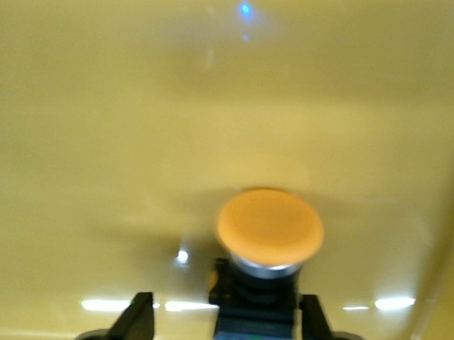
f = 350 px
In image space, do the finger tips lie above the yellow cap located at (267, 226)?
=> No.
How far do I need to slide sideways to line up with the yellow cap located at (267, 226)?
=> 16 mm right.
